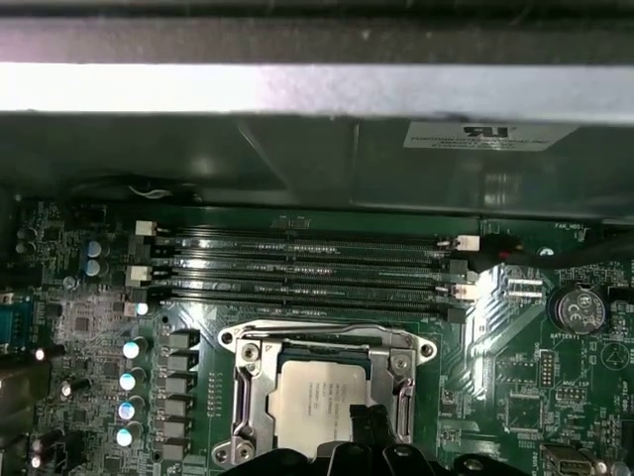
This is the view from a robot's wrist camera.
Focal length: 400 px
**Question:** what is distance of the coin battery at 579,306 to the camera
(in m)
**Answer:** Maybe 0.172 m.

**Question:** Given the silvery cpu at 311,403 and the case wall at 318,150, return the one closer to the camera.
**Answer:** The case wall is nearer the lens.

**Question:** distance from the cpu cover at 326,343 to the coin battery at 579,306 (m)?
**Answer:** 0.113 m or so.

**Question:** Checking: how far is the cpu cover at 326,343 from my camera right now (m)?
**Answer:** I'd say 0.180 m.

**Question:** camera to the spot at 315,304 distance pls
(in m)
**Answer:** Somewhere near 0.185 m.

